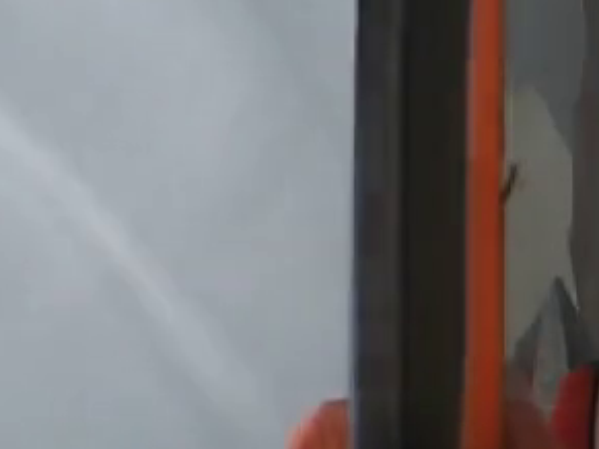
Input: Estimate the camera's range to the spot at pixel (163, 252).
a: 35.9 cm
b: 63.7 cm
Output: b
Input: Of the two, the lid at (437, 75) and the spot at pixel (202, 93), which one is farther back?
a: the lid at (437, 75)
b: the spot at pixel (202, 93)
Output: b
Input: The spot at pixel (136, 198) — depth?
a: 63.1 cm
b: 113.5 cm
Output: a
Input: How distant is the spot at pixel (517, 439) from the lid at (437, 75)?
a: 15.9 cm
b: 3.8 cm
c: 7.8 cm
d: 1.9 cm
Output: b
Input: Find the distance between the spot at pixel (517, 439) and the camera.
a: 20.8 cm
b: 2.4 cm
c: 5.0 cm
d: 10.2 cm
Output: d
